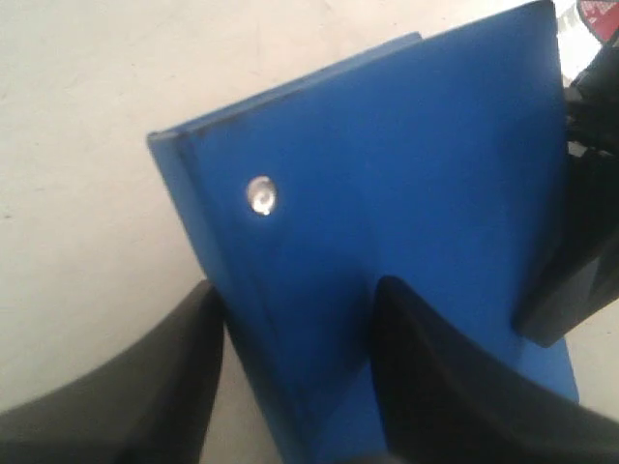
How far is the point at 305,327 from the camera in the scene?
0.112 m

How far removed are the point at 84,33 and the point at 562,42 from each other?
31.7 cm

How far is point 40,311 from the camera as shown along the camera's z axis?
16.6 centimetres

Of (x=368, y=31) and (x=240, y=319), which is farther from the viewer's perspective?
(x=368, y=31)

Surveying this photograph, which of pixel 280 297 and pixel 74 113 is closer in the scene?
pixel 280 297

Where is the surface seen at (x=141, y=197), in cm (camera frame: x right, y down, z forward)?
(-6.9, -0.5, 19.8)

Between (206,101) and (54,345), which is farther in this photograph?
(206,101)

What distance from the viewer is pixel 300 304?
114 mm

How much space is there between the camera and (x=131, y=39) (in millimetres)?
234

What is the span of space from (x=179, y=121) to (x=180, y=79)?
25mm

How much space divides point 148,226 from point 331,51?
0.154 m

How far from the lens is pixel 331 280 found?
12.1 centimetres

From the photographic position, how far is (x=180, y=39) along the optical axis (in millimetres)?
245

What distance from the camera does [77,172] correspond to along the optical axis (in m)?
0.194

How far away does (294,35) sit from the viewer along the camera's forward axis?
27.6 cm

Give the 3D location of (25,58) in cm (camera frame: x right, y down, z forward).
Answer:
(-12.3, -6.6, 20.9)

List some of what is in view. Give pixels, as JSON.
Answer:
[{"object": "silver rivet", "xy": [259, 193]}]
